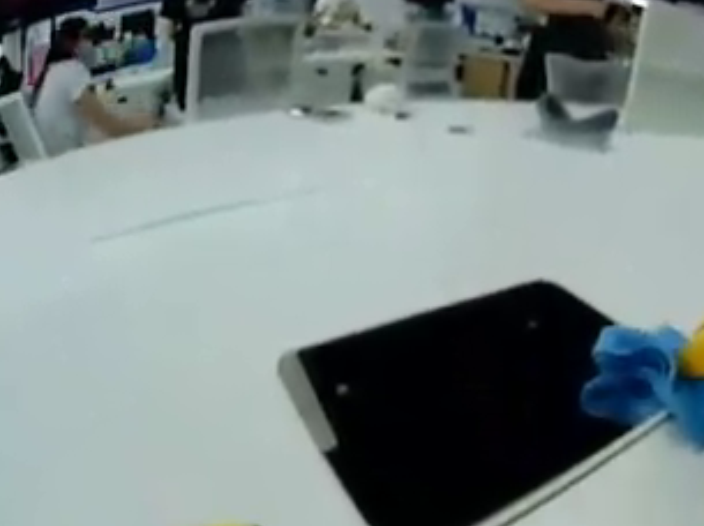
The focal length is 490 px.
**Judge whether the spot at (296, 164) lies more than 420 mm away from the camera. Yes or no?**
Yes

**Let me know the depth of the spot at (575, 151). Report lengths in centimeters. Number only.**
82.0

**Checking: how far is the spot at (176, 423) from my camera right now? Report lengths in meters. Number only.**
0.267

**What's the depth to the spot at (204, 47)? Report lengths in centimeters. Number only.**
168.2

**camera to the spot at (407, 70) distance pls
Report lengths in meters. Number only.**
2.969

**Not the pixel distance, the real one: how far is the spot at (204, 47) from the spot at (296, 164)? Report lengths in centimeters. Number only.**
128.2

